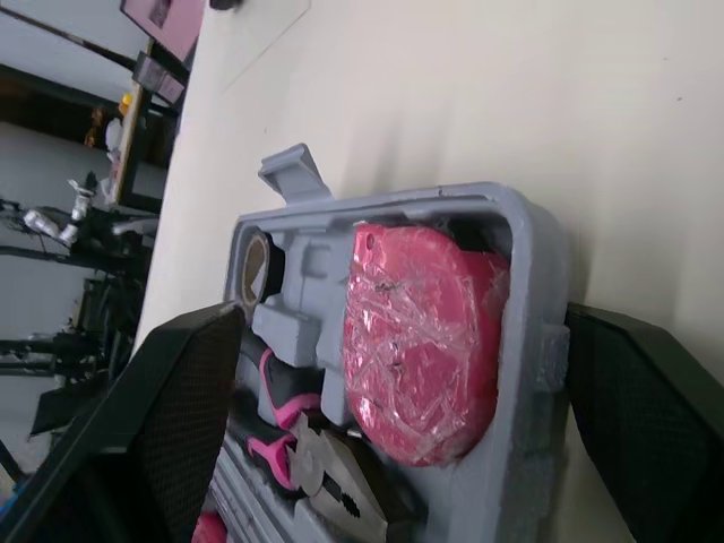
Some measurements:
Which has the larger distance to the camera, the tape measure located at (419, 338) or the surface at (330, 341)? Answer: the surface at (330, 341)
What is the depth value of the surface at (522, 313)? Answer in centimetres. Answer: 8.3 cm
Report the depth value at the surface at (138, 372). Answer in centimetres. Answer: 6.4 cm
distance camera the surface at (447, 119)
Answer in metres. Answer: 0.153 m
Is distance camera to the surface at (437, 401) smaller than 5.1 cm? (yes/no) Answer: no
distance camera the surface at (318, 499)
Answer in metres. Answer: 0.143 m
